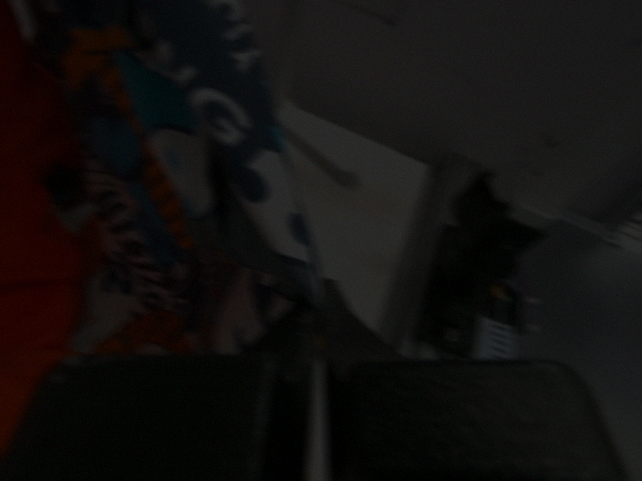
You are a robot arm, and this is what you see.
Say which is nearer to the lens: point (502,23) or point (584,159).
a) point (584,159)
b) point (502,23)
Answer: a
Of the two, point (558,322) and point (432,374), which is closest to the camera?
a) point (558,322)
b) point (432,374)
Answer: b
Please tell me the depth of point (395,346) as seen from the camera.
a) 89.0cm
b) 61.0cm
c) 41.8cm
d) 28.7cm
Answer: c
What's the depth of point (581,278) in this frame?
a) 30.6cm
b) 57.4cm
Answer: b
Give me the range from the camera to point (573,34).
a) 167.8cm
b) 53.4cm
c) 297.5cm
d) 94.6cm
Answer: b
